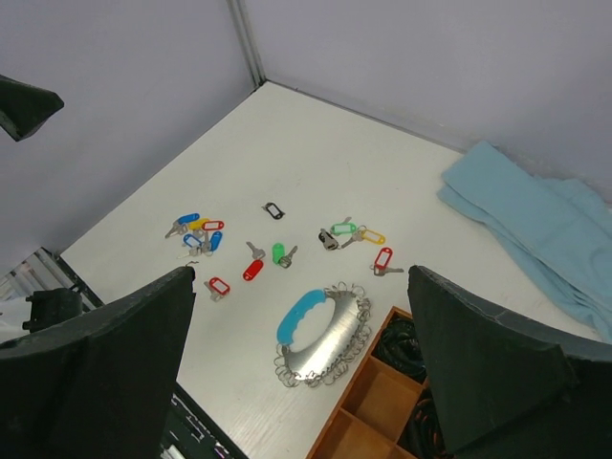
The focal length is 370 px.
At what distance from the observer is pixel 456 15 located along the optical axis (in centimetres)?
62.5

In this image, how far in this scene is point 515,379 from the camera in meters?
0.075

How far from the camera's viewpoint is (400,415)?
53.3 centimetres

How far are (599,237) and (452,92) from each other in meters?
0.365

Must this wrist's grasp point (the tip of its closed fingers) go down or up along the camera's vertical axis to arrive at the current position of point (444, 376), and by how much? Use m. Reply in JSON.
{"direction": "down", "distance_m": 0.027}

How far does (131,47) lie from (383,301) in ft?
2.442

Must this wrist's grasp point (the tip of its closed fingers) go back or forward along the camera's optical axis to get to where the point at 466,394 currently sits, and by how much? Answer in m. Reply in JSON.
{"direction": "back", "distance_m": 0.052}

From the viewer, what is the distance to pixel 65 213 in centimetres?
85.3

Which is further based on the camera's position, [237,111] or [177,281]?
[237,111]

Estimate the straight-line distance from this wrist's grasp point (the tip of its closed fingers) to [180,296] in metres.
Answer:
0.047

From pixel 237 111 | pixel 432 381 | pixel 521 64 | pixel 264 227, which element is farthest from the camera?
pixel 237 111

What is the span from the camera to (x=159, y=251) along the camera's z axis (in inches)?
30.78

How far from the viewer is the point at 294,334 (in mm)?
631

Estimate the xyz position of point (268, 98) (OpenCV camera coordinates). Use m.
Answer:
(-0.103, -0.360, 1.018)

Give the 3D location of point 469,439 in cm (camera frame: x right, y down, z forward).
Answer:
(4.2, 5.4, 9.5)

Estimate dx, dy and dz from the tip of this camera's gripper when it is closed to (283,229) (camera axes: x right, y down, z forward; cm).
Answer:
(-4.3, -2.0, 61.1)

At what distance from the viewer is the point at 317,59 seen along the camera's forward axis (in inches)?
35.67

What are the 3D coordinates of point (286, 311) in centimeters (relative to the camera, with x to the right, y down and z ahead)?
(-3.4, 14.2, 65.8)

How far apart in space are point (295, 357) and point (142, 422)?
0.531 meters

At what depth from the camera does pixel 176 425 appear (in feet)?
1.890

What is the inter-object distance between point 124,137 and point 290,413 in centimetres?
71.4

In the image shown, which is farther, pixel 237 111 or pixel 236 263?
pixel 237 111

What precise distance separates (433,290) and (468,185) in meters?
0.667

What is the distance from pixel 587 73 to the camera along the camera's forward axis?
563mm

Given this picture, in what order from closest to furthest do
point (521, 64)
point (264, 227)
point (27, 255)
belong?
1. point (521, 64)
2. point (264, 227)
3. point (27, 255)

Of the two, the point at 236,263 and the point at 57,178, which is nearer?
the point at 236,263

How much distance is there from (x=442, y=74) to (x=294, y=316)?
54.0cm
